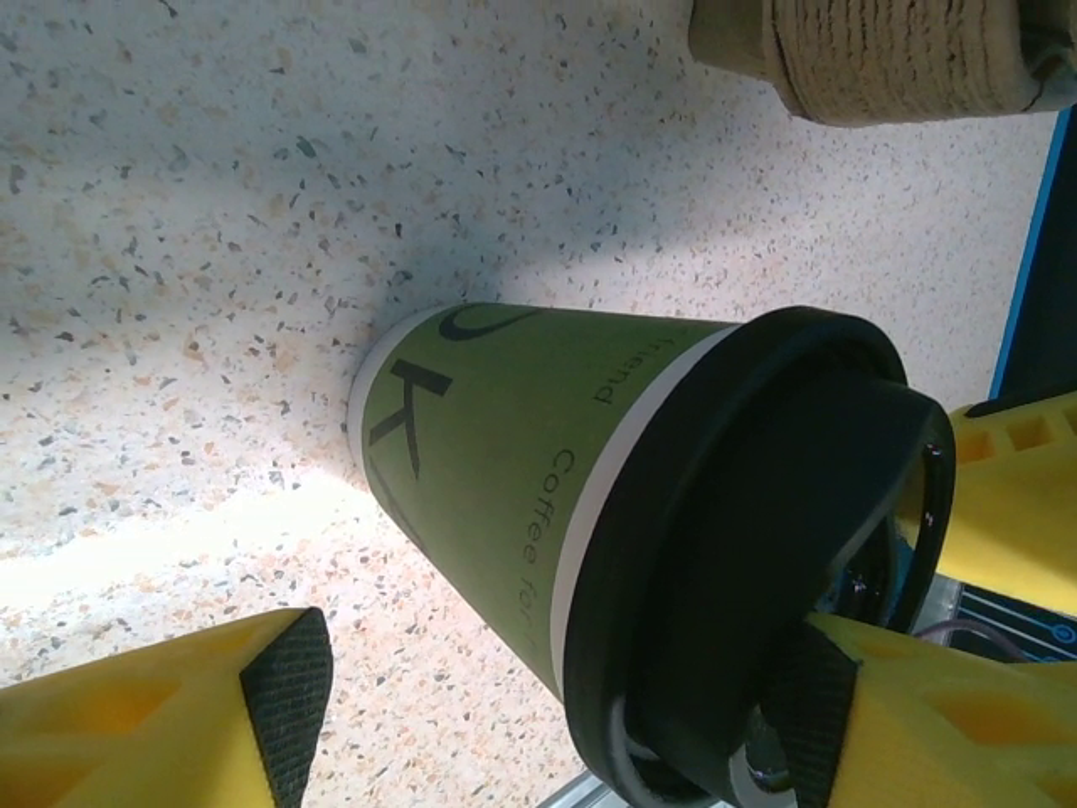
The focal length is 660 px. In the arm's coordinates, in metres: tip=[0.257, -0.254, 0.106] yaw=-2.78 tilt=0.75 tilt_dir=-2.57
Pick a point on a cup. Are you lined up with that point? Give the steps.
Cup: pixel (507, 473)
Spot straight below the gripper: (547, 643)
Gap right in the picture ≈ 0.010 m, after correcting for the viewing angle (in raw pixels, the point is left of the landing spot)
Gap up in the picture ≈ 0.016 m
Picture right, in the arm's axes = (cos(yaw), sin(yaw)) = (cos(-2.78), sin(-2.78)) = (-0.935, -0.354)
Picture up, in the arm's axes = (-sin(yaw), cos(yaw)) = (0.354, -0.935)
Move = gap right × picture right + gap up × picture up = 0.010 × (-0.935, -0.354) + 0.016 × (0.354, -0.935) = (-0.004, -0.019) m
New position = tip + move = (0.257, -0.254) + (-0.004, -0.019) = (0.253, -0.273) m
Length of the move = √((-0.004)² + (-0.019)²) = 0.019 m
Lined up (within 0.02 m)? 0.019 < 0.02, so yes
